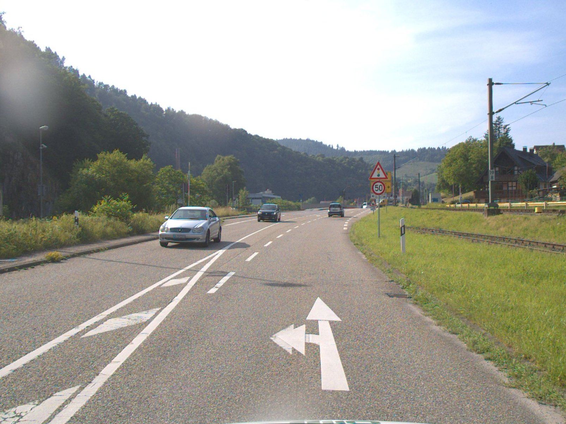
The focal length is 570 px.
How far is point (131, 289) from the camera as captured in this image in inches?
379

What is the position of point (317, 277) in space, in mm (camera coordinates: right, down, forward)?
(709, 1272, 11546)

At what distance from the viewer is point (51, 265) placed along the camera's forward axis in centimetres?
1304

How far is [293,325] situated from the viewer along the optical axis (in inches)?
274

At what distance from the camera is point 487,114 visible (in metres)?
33.4

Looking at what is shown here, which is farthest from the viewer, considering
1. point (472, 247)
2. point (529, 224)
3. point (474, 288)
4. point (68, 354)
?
point (529, 224)

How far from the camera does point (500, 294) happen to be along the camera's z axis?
7809 mm

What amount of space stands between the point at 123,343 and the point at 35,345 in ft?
2.80

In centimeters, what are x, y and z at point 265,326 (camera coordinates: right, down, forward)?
(-21, 133, 696)

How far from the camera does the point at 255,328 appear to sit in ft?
22.4

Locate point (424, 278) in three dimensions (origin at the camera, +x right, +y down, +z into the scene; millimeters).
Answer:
(2628, 1184, 10539)

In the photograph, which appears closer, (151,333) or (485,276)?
(151,333)

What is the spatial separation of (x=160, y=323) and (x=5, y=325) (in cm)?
177

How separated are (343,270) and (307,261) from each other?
6.78 ft

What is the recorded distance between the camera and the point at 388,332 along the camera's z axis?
6701 mm

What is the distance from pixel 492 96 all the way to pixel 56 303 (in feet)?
99.9

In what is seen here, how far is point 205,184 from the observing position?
256 feet

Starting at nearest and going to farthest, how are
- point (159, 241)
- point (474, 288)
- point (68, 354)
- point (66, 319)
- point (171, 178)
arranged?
1. point (68, 354)
2. point (66, 319)
3. point (474, 288)
4. point (159, 241)
5. point (171, 178)

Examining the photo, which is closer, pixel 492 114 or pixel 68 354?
pixel 68 354

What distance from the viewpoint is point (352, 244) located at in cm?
2170

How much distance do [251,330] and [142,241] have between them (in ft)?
50.4

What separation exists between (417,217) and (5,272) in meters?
36.4

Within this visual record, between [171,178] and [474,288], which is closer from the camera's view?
[474,288]
